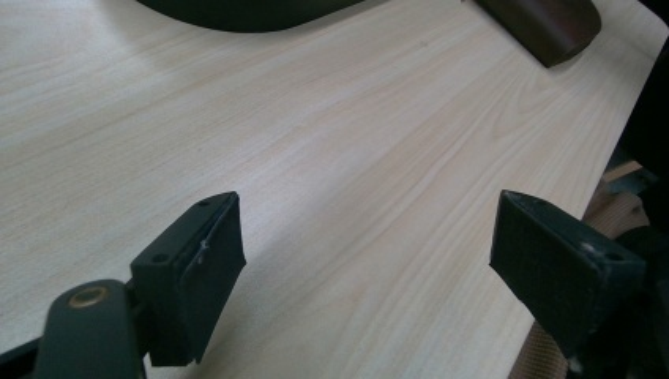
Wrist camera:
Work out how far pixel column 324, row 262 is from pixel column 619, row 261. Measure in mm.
Estimated: 101 millimetres.
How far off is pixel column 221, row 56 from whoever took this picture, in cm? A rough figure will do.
It's about 18 centimetres away.
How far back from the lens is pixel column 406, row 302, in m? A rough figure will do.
It's roughly 0.15 metres from the lens.
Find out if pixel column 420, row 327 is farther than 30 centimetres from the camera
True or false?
False.
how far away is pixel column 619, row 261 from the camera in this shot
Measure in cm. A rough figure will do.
Maybe 6 centimetres.
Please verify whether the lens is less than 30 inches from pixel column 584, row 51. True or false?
True.
